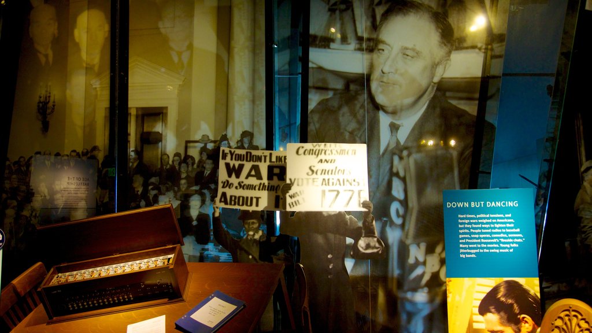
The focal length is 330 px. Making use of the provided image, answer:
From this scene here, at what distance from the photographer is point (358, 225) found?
3014mm

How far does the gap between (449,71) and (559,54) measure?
895 millimetres

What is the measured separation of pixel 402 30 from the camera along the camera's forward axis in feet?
10.1

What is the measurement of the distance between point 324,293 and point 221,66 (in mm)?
2340

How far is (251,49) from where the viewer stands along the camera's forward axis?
10.3ft

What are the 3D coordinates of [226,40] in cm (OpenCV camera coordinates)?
(-67, -121, 319)

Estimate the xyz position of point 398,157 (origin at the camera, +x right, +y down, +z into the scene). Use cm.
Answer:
(95, -8, 308)

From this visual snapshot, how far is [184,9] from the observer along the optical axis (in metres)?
3.24

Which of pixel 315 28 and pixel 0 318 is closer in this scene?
pixel 0 318

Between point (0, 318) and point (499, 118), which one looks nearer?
point (0, 318)

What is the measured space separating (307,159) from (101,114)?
2.15 metres

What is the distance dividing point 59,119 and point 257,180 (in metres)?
2.14

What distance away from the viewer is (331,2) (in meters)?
3.13

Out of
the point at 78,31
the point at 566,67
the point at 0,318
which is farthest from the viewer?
the point at 78,31

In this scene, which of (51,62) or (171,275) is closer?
(171,275)

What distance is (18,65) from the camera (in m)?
3.22

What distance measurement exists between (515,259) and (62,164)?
417cm

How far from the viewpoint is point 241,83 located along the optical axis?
3.15 metres

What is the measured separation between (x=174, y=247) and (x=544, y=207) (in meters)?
3.03

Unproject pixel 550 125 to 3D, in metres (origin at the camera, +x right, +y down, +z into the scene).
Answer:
(2.22, -0.36, 2.88)

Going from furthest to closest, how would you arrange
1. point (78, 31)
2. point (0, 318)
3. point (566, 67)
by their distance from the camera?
point (78, 31) → point (566, 67) → point (0, 318)

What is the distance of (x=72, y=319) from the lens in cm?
182

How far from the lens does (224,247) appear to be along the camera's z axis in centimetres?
320
